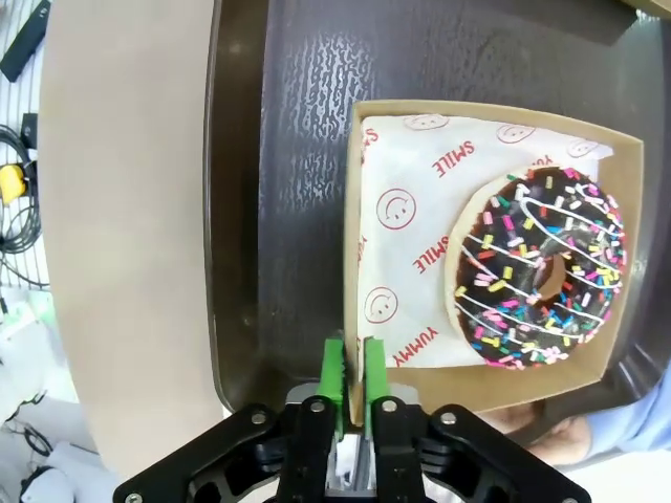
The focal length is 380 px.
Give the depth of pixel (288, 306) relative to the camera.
About 38.8 cm
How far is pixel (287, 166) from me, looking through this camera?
About 34.9 cm
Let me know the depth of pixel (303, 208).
About 36.2 cm
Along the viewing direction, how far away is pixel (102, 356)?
About 41.8 cm
